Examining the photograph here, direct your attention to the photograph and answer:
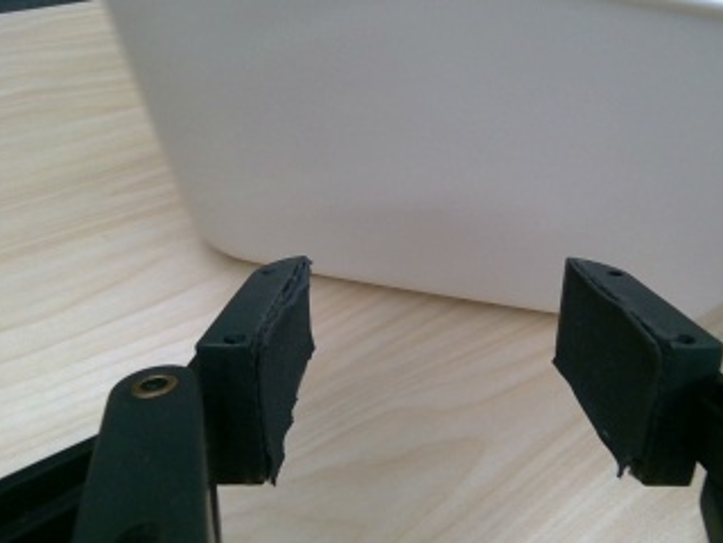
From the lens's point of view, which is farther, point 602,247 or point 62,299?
point 62,299

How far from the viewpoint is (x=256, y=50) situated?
139mm

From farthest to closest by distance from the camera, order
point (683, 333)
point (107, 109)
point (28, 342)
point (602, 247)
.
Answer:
point (107, 109), point (28, 342), point (602, 247), point (683, 333)

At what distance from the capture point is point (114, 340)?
20.6cm

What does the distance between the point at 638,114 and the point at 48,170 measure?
262 millimetres

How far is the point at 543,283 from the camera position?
0.195 m

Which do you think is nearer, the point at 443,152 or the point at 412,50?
the point at 412,50

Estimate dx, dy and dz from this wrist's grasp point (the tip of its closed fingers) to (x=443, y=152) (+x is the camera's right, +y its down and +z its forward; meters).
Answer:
(0.008, -0.044, 0.038)

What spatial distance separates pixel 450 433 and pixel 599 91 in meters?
0.134

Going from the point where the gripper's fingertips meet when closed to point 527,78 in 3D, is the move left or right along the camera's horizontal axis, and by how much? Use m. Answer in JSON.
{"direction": "right", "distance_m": 0.022}

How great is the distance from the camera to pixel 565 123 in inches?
4.98

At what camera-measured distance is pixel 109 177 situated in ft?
0.831

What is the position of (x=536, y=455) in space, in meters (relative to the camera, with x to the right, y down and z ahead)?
(0.069, 0.072, 0.188)

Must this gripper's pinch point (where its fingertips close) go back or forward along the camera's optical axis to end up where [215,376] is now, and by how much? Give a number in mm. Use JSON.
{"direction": "back", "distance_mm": 39}

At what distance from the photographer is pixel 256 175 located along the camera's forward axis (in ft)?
0.581

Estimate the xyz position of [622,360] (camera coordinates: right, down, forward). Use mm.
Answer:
(43, 15, 77)

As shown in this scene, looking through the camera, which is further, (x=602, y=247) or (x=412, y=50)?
(x=602, y=247)

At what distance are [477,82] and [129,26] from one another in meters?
0.101

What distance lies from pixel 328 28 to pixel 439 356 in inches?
5.47

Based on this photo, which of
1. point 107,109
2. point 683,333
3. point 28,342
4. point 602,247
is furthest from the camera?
point 107,109

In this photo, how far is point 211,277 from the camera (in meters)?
0.224

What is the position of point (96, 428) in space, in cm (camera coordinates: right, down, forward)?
(-9.7, 5.8, 18.7)

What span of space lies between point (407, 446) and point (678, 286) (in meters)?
0.121

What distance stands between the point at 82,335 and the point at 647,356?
207 mm

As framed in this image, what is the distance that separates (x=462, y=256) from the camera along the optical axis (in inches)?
7.55

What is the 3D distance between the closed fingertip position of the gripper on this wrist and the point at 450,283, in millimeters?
97

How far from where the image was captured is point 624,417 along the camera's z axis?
7.7 centimetres
